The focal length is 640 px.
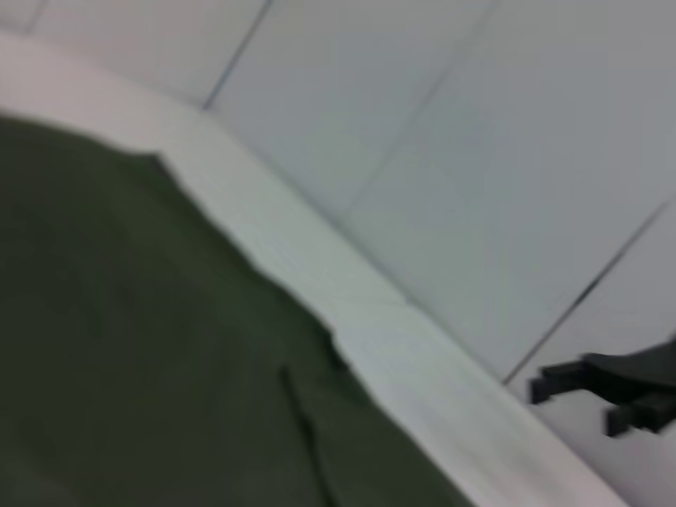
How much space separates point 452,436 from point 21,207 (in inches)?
17.43

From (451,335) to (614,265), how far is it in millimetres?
242

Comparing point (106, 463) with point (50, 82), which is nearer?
point (106, 463)

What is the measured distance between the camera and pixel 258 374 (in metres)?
0.50

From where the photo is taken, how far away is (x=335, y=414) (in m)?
0.52

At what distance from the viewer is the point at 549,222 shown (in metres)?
0.90

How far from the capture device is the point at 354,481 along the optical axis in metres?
0.47

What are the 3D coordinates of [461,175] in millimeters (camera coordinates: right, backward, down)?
(195, -966, -122)

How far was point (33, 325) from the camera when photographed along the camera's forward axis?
0.39m

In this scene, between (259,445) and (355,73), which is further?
(355,73)

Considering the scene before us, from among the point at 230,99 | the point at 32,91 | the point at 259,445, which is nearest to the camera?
the point at 259,445

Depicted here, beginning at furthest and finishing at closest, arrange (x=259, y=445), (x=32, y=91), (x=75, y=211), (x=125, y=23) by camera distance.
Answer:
1. (x=125, y=23)
2. (x=32, y=91)
3. (x=75, y=211)
4. (x=259, y=445)

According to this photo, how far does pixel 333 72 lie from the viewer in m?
1.09

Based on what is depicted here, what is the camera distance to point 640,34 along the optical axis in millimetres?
862

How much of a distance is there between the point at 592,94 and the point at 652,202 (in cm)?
16.9

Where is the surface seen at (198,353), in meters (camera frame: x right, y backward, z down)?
(-0.098, -0.477, 0.071)

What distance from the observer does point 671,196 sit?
824 mm

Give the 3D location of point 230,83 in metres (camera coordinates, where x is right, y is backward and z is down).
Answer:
(-0.185, -1.195, -0.321)

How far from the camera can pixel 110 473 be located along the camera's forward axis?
1.096ft

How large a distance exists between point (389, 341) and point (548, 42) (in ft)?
1.62

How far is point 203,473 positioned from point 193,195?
1.446 feet

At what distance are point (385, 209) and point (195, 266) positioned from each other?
1.590 feet

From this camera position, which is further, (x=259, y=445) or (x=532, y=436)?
(x=532, y=436)
